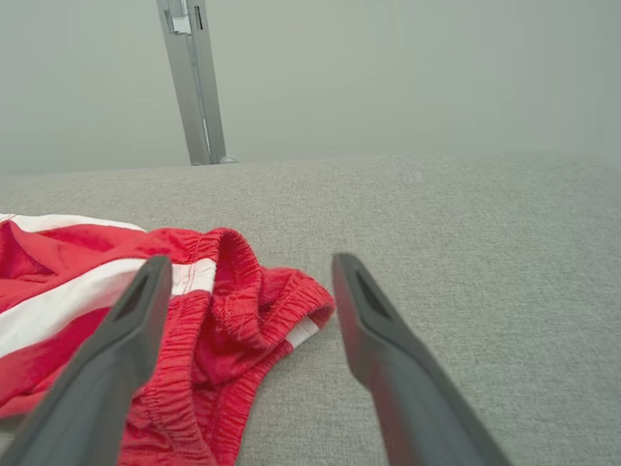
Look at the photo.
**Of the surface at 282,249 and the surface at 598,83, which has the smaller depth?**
surface at 282,249

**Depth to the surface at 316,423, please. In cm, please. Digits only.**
19.7

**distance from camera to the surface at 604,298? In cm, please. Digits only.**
27.1

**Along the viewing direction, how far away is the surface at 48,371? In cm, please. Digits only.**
17.8

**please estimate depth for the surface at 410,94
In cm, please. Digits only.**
71.8

